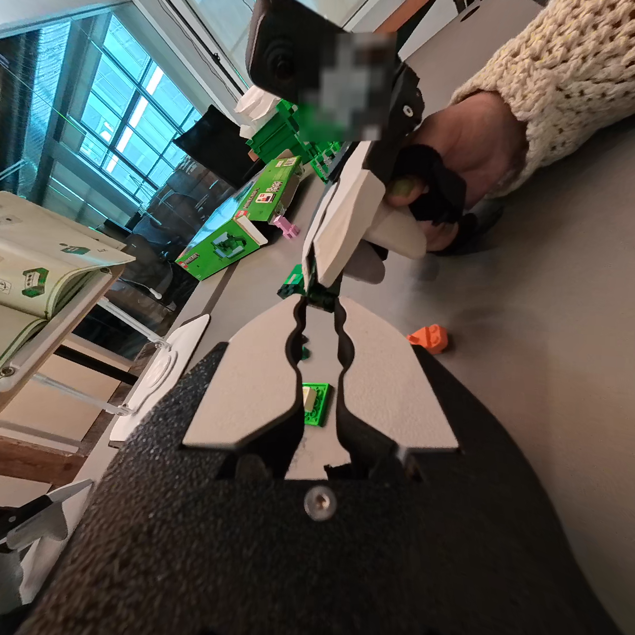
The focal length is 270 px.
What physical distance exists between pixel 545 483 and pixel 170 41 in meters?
4.869

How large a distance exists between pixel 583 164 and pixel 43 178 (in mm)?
7330

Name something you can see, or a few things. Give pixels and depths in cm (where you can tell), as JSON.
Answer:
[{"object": "open instruction booklet", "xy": [37, 275], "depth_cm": 33.6}, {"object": "grey table", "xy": [515, 378], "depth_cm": 13.8}, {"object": "green box", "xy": [237, 223], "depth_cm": 49.7}, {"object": "white brick", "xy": [309, 400]}]

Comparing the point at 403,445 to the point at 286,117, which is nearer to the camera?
the point at 403,445

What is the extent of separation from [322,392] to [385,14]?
4294 millimetres

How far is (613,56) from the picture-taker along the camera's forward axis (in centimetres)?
13.9

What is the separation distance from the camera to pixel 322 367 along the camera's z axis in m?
0.232

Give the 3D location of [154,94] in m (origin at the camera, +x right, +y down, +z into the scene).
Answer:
(-2.433, -3.330, 3.971)

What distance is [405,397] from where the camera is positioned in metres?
0.075

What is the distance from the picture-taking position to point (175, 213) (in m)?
3.393

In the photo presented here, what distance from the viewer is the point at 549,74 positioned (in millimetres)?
147

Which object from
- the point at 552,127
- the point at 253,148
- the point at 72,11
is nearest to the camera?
the point at 552,127

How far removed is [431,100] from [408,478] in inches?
21.46

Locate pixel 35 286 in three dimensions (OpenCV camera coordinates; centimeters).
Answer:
(-35.4, -3.9, 33.4)

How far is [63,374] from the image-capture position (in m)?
2.878

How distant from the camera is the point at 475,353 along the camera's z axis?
0.518 feet

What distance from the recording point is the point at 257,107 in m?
0.614

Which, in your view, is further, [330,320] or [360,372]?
[330,320]
